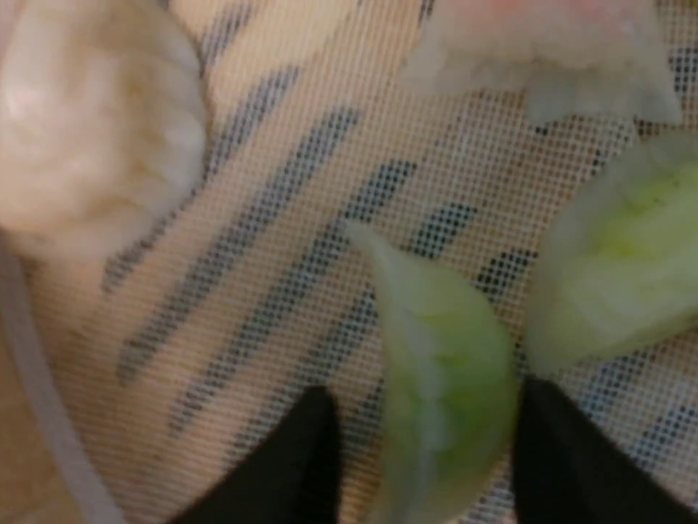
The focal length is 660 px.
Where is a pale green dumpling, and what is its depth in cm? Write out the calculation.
Location: (452, 386)
Endpoints: (384, 373), (514, 364)
Size in the image = √((514 - 384)² + (373 - 364)²) = 130 px
Real size ≈ 2.3 cm
Distance = focal length · real size / size in the image = 660 · 2.3 / 130 = 11.7 cm
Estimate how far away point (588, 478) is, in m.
0.083
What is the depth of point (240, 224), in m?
0.121
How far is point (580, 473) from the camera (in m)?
0.084
